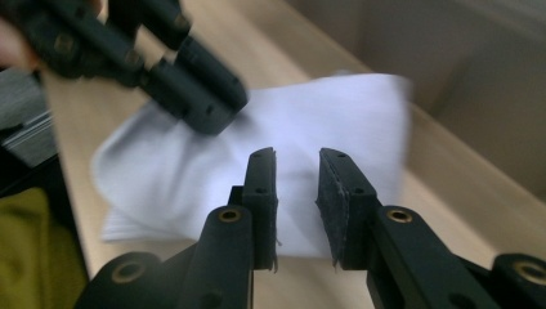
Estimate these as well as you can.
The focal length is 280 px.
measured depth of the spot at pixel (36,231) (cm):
23
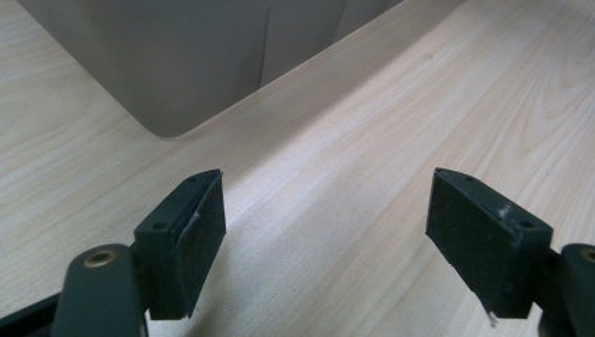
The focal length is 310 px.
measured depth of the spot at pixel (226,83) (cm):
13
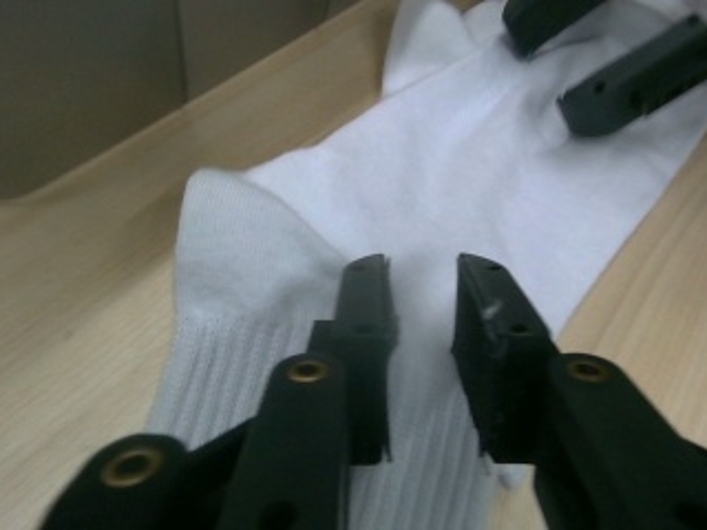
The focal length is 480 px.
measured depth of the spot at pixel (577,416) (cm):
6
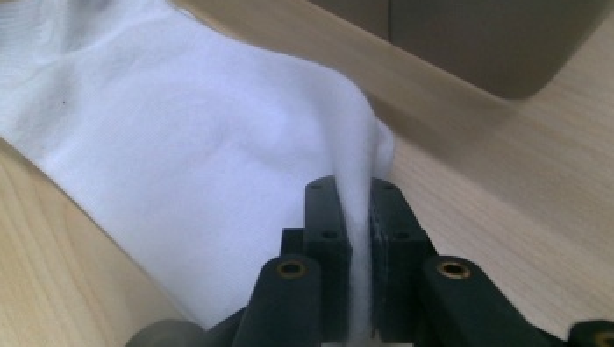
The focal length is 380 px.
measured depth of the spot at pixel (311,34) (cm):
16
